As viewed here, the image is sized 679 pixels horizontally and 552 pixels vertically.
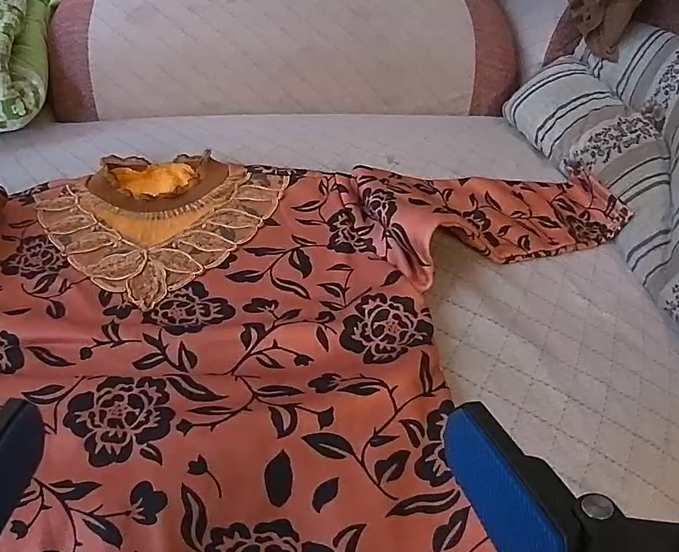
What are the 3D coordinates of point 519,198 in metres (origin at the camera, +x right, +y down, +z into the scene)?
(0.221, -0.089, 0.552)

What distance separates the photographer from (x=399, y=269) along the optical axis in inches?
17.00

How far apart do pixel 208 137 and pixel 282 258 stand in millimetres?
300

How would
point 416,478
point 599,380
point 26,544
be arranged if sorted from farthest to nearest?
point 599,380
point 416,478
point 26,544

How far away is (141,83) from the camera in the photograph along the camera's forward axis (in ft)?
2.215

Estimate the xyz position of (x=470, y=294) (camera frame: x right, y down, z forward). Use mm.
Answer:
(123, 18, 439)

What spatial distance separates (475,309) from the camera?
42.5cm

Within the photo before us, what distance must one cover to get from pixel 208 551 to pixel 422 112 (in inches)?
28.41

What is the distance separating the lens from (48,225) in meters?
0.438

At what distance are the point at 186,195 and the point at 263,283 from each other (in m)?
0.156

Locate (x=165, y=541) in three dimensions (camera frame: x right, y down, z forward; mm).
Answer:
(-87, 146, 222)

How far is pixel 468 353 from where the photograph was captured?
0.387 m

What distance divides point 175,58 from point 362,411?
24.48 inches

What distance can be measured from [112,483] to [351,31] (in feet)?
2.320

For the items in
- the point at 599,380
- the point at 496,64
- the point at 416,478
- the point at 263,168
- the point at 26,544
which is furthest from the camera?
the point at 496,64

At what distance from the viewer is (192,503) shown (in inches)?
9.47

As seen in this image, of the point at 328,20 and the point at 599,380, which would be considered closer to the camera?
the point at 599,380

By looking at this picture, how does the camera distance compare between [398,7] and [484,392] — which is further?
[398,7]

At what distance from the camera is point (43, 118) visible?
26.28 inches

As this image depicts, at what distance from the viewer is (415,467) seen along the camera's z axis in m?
0.280

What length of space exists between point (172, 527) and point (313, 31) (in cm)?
70.4

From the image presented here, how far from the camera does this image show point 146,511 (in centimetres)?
23.1

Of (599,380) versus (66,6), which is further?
(66,6)
